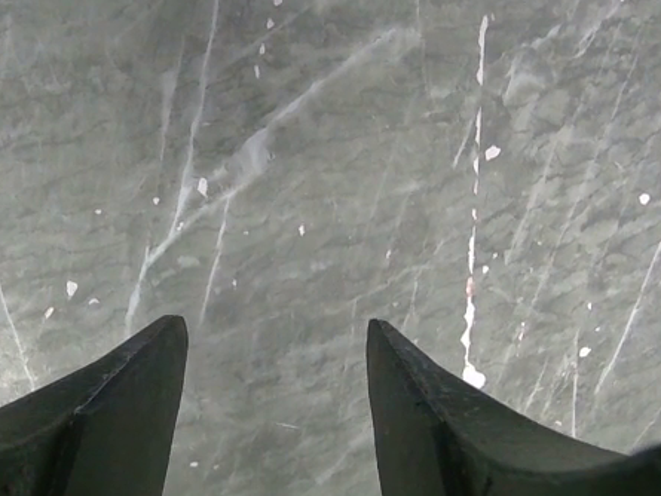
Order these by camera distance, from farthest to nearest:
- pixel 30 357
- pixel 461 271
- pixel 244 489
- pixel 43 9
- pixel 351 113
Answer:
pixel 461 271
pixel 244 489
pixel 351 113
pixel 30 357
pixel 43 9

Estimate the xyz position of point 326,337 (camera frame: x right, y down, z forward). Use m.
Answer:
(-0.002, 0.043, 0.281)

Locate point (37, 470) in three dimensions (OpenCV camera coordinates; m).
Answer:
(-0.033, 0.025, 0.064)

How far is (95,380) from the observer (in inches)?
3.80

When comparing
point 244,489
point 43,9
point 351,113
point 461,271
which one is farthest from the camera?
point 461,271

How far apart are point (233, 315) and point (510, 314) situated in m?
0.155

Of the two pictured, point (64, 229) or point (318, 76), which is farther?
point (318, 76)

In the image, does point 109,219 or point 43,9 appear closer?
point 43,9

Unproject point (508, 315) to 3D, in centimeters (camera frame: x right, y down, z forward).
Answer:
(9.7, 3.7, 32.3)

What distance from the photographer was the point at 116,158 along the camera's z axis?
0.225 meters

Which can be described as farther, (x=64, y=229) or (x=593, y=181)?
(x=593, y=181)

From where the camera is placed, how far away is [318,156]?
259mm

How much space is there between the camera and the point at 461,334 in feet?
1.026

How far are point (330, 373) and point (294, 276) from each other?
5.5cm

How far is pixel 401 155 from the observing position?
0.275 m

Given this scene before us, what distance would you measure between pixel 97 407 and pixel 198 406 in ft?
0.611

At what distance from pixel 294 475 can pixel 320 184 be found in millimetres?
148

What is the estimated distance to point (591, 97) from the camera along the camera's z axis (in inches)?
12.25

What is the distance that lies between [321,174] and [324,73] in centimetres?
4.3

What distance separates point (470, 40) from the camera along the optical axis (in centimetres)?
27.6

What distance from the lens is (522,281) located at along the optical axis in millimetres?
321

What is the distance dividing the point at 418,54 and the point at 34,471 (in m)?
0.244

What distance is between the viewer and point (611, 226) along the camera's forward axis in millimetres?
337
